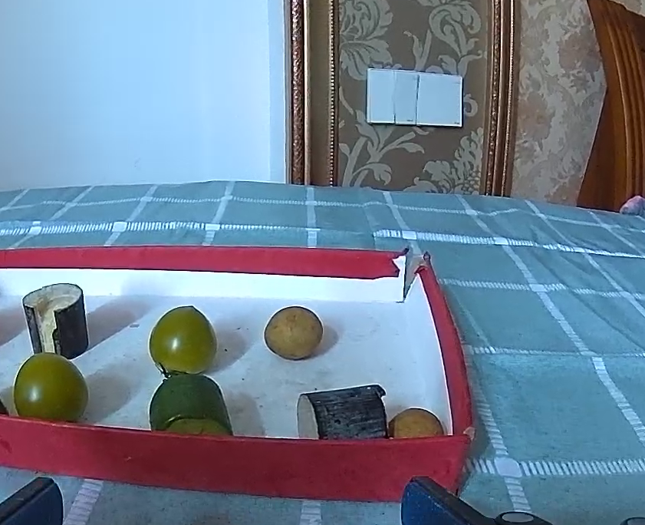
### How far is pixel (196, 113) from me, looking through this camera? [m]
0.901 metres

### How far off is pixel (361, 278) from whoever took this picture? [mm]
371 millimetres

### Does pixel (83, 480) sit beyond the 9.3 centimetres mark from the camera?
Yes

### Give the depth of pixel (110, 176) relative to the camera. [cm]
89.1 centimetres

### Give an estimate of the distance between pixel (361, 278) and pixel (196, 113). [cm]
62.9 centimetres

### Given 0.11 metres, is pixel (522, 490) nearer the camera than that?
No

